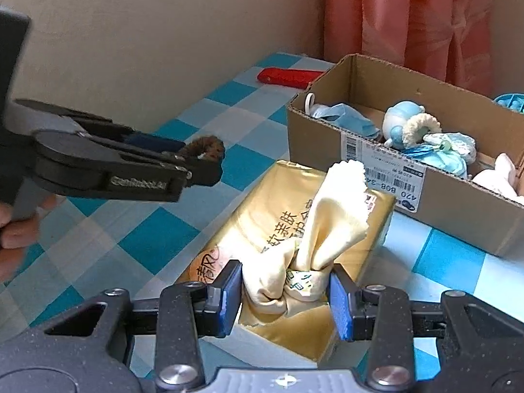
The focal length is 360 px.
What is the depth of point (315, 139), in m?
0.314
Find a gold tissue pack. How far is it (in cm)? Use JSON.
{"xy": [272, 214], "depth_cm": 23.2}
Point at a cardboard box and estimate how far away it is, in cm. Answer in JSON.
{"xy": [449, 203], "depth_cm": 26.4}
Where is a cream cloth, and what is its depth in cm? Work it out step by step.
Location: (286, 277)
Edge pixels: (254, 309), (365, 194)
Span in pixels = √((365 − 254)² + (309 − 194)²) = 160 px
Real span ≈ 5.8 cm
Distance from the camera = focal length × real span / span in pixels = 360 × 5.8 / 160 = 13.1 cm
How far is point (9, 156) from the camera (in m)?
0.127
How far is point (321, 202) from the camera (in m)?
0.127
